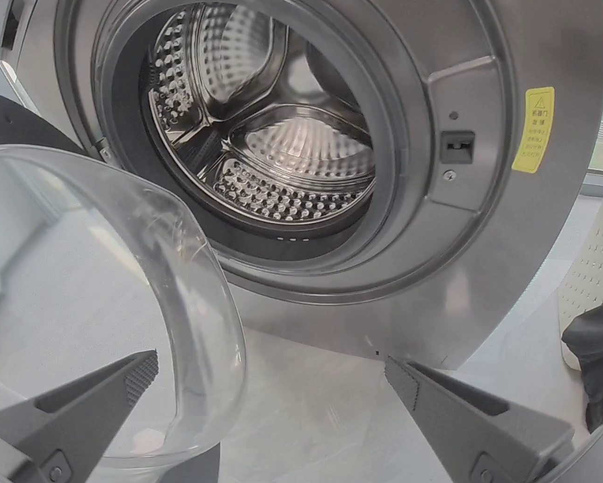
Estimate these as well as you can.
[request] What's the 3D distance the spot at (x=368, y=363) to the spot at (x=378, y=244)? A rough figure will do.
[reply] 37cm
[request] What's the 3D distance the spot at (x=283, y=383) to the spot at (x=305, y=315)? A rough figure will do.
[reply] 22cm
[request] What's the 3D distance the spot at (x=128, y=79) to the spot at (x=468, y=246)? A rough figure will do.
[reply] 35cm
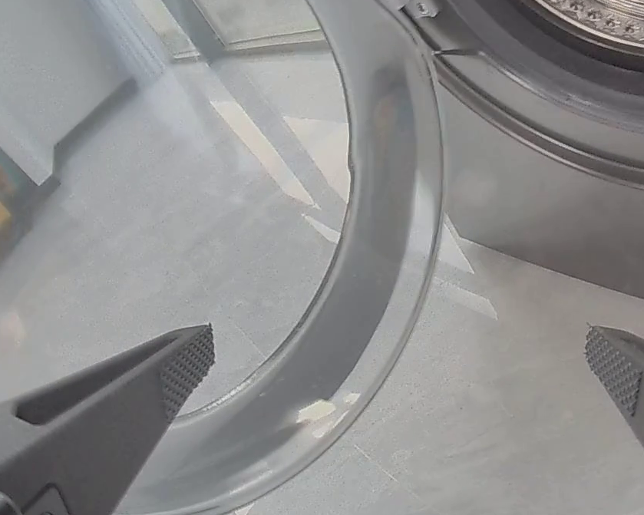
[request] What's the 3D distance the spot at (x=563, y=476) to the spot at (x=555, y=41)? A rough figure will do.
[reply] 44cm
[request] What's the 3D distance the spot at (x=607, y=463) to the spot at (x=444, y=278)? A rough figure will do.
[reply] 33cm
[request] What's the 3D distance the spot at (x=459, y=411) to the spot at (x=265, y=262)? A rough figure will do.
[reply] 51cm
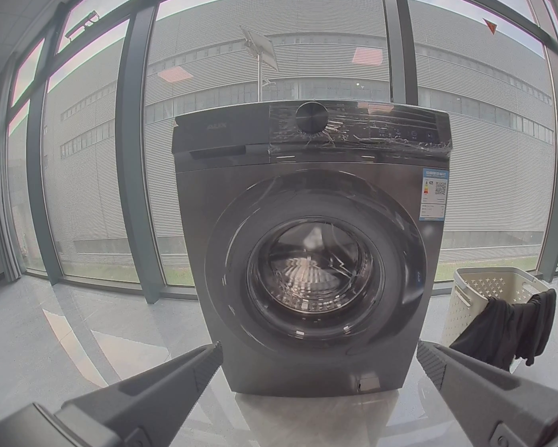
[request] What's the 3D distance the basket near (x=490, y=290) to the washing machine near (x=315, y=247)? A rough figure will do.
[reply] 85cm
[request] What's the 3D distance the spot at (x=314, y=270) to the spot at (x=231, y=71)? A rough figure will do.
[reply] 108cm
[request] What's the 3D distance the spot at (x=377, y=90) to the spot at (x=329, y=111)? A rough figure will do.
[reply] 79cm
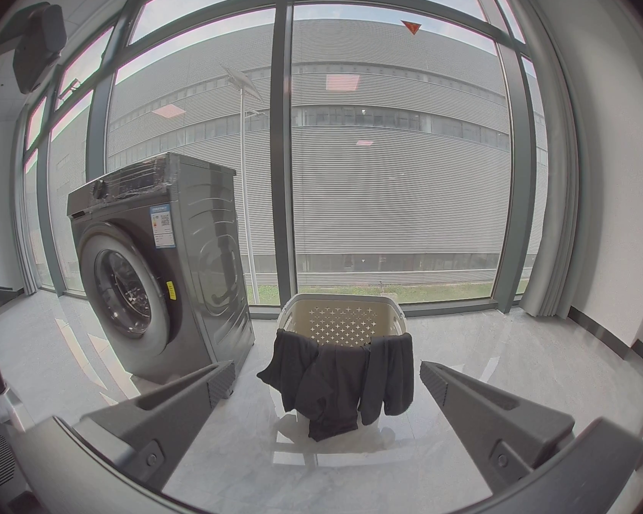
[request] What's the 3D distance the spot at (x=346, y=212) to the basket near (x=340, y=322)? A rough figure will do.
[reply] 58cm
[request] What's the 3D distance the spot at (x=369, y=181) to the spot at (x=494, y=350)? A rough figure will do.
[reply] 111cm
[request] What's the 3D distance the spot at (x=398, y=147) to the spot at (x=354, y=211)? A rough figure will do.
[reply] 42cm
